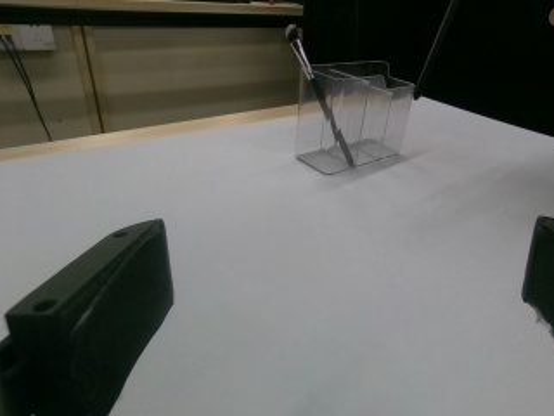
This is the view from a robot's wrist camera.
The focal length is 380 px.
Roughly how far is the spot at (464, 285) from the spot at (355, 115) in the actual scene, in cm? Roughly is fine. Approx. 20cm.
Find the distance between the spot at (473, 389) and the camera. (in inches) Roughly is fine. Approx. 7in.
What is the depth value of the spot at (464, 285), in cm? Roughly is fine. Approx. 26cm.
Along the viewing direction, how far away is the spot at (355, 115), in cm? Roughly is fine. Approx. 38cm.
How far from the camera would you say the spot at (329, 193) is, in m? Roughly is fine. Approx. 0.36m.
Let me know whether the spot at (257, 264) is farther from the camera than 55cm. No.
